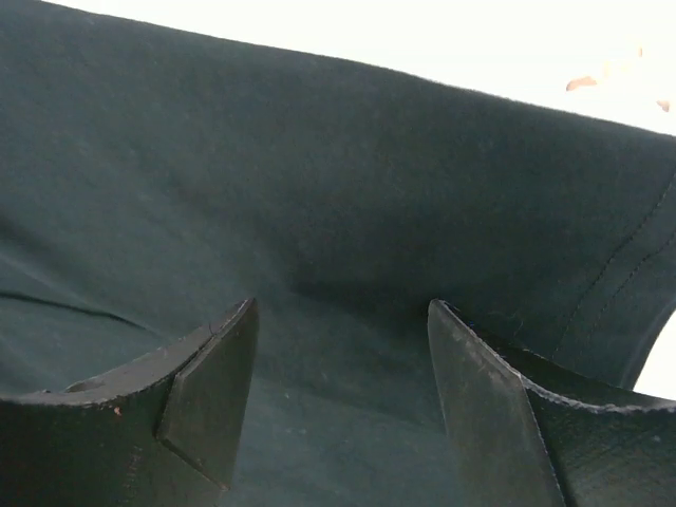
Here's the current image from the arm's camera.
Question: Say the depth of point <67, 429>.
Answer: Point <67, 429> sits about 48mm away.

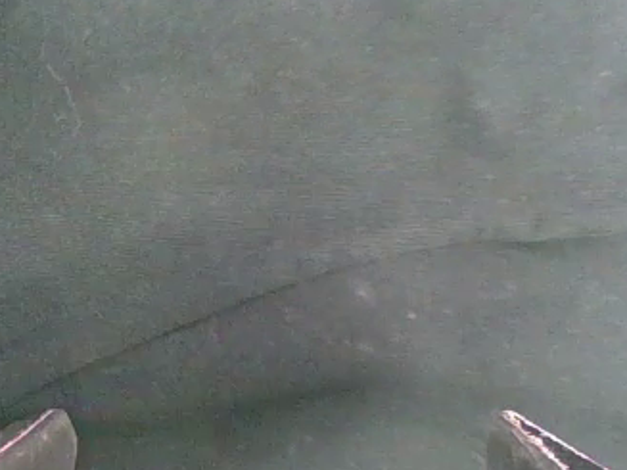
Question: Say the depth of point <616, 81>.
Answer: Point <616, 81> sits about 198mm away.

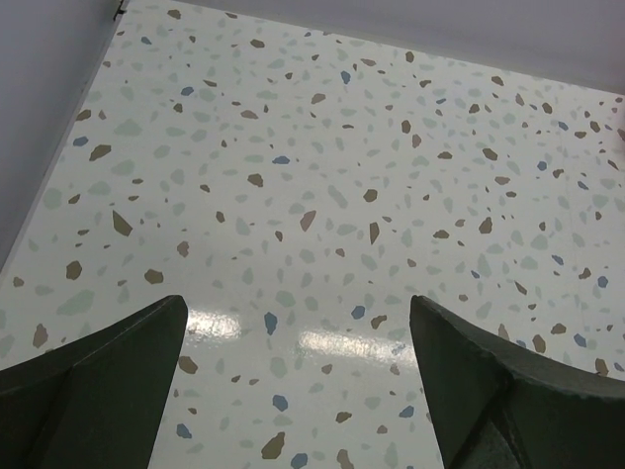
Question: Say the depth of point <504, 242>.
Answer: Point <504, 242> sits about 441mm away.

